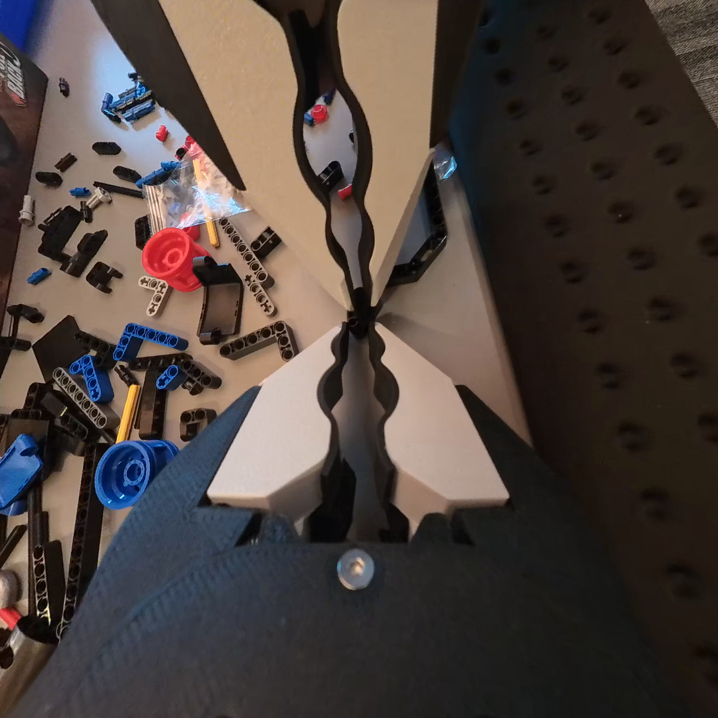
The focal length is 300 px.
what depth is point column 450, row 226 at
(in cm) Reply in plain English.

Roughly 15.8 cm from the viewpoint.

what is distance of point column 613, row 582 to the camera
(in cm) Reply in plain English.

It's roughly 5.1 cm from the lens.

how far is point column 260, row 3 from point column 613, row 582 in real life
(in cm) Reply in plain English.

Roughly 14.1 cm.

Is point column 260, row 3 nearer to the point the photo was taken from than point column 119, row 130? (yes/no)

yes

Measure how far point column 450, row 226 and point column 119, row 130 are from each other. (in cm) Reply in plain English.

That's roughly 26.7 cm.

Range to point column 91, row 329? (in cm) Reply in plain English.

Around 19.2 cm.

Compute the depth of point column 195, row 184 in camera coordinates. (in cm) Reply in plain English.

It's roughly 19.6 cm from the lens.

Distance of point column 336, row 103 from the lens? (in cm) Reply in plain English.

Roughly 19.4 cm from the viewpoint.

